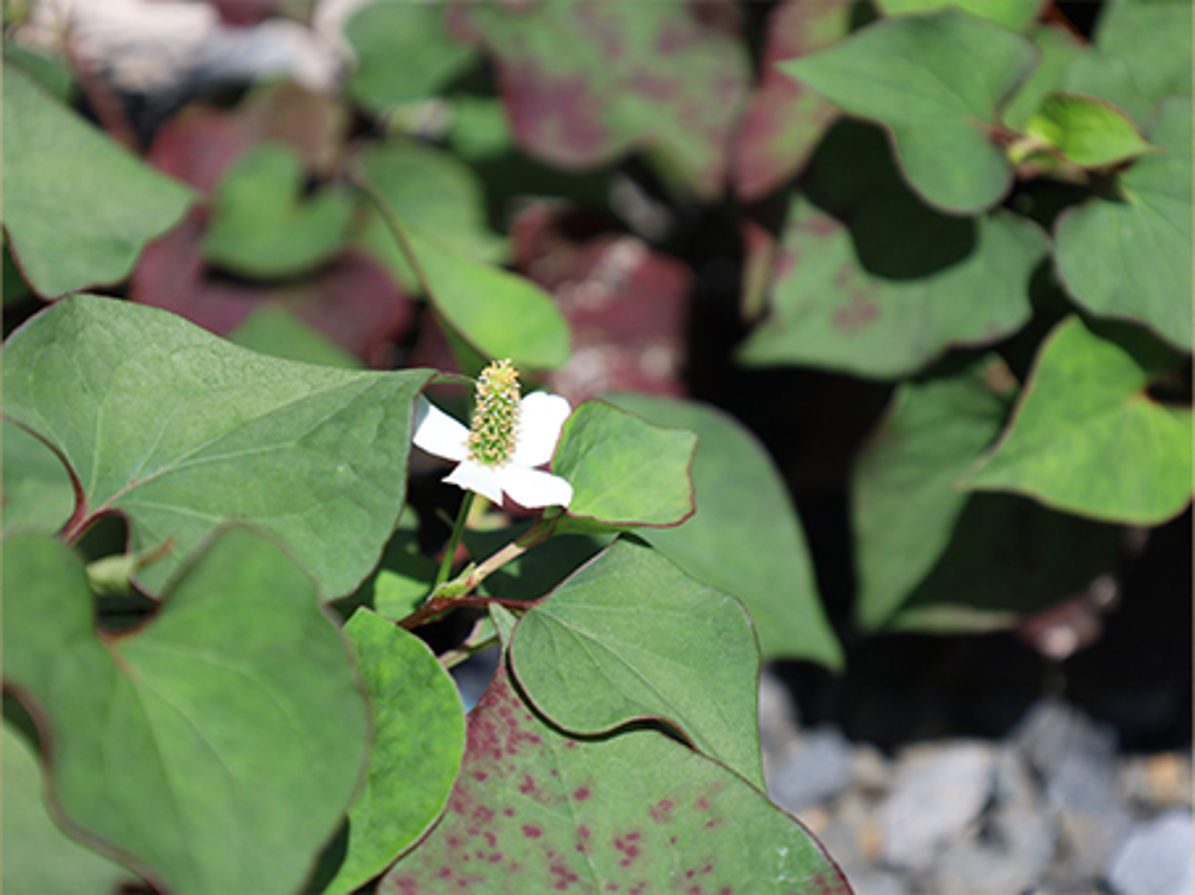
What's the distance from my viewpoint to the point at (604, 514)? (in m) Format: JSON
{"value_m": 0.24}
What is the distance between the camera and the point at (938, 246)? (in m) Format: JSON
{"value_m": 0.34}
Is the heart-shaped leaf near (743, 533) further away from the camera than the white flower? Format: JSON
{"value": true}
